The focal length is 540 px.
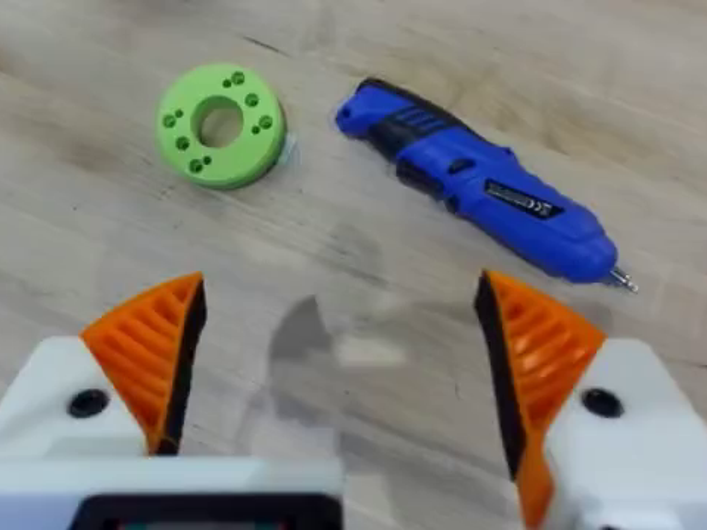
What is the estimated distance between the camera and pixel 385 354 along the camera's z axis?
1.244ft

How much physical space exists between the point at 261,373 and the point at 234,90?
201 millimetres

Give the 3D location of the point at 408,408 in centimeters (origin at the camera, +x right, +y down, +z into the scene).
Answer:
(3.8, 9.9, 37.6)

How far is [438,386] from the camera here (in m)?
0.377

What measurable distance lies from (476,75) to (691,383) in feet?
0.856

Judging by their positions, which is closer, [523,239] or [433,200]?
[523,239]

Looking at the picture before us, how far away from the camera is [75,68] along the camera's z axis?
1.309ft

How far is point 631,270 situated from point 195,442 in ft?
1.075

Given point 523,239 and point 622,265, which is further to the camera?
point 622,265

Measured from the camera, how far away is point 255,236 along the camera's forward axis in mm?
387

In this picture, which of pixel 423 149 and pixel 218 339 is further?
pixel 218 339

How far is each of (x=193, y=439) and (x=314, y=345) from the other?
10.7cm

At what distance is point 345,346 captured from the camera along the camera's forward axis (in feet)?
1.246

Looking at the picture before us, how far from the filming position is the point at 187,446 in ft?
1.233

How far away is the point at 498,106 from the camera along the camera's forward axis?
394 mm

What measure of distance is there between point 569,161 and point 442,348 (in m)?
0.162

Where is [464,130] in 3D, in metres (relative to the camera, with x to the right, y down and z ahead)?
(0.073, -0.089, 0.359)

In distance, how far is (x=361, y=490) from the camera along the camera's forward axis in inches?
14.64

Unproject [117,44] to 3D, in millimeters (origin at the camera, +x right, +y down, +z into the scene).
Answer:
(-180, -168, 400)

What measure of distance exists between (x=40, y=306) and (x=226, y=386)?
14.8cm

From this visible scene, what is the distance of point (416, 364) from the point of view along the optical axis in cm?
37.9
